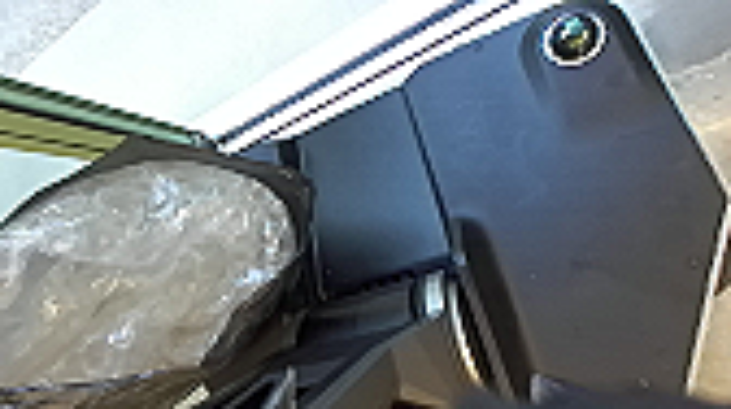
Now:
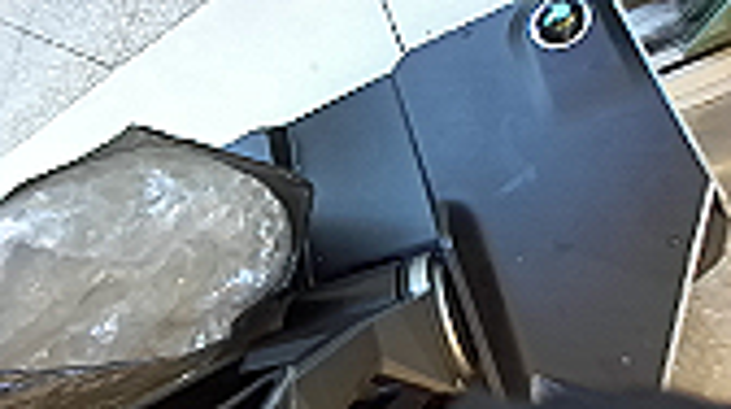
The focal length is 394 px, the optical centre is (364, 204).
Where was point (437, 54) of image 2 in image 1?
[449, 67]
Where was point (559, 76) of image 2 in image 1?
[572, 92]
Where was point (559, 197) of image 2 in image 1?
[573, 215]
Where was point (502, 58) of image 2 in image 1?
[515, 74]
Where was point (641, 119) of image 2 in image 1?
[658, 137]
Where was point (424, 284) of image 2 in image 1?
[439, 303]
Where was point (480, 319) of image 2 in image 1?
[493, 334]
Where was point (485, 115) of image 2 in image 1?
[498, 130]
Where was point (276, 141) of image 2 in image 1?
[284, 154]
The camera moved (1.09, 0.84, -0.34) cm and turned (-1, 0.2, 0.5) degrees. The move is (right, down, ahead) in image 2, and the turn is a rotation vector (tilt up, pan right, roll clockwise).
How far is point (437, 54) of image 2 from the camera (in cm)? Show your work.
In image 1: (449, 67)
Lens distortion: small
With the camera's turn undone = (449, 67) rotated by (1, -0.2, -0.5) degrees = (447, 59)
Parallax in x = 447 - 437 = 10 px
Pixels from centre = 447 - 364 = 83 px
Depth = (focal length * move right - pixels from centre * move ahead) / parallax = (394 * 1.09 - 83 * (-0.34)) / 10 = (429.46 - (-28.22)) / 10 = 457.68 / 10 = 45.8 cm
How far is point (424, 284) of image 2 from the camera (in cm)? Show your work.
In image 1: (439, 303)
Lens distortion: small
With the camera's turn undone = (439, 303) rotated by (1, -0.2, -0.5) degrees = (438, 295)
Parallax in x = 438 - 424 = 14 px
Pixels from centre = 438 - 364 = 74 px
Depth = (focal length * move right - pixels from centre * move ahead) / parallax = (394 * 1.09 - 74 * (-0.34)) / 14 = (429.46 - (-25.16)) / 14 = 454.62 / 14 = 32.5 cm
